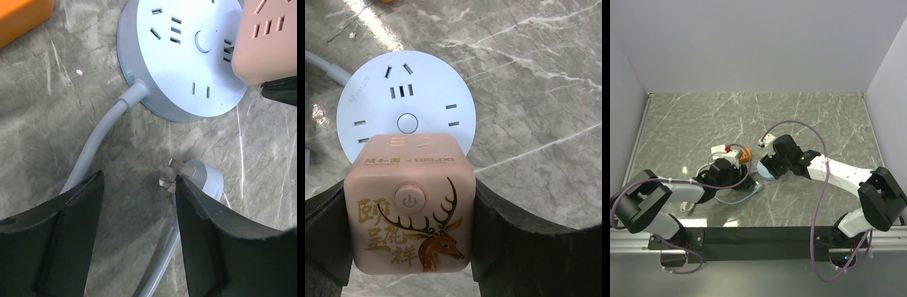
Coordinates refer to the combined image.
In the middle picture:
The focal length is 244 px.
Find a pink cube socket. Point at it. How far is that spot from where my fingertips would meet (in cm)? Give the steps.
Where the fingertips would meet: at (412, 177), depth ≈ 14.9 cm
Pink cube socket: at (410, 210), depth ≈ 10.3 cm
Ahead = object depth - fingertip depth = 10.3 - 14.9 = -4.6 cm
Right of the fingertips ≈ 0.1 cm
Down from the fingertips ≈ 0.8 cm
Distance = sqrt(ahead^2 + right^2 + down^2) = sqrt((-4.6)^2 + 0.1^2 + 0.8^2) = 4.7 cm
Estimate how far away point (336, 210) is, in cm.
10.3
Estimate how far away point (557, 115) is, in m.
0.213
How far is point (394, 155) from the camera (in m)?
0.114
